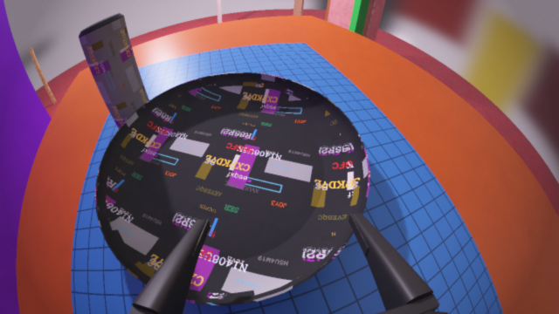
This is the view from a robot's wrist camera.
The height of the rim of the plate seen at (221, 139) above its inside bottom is 2.6 centimetres.
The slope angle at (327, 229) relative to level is 29°.
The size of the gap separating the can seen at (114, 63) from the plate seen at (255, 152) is 1.0 centimetres.
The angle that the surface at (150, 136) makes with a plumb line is 68°.
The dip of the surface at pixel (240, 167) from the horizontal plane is 0°.
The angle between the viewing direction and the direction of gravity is 40°.
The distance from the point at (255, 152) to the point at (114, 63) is 17.0 centimetres.
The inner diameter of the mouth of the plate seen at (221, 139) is 23.1 centimetres.
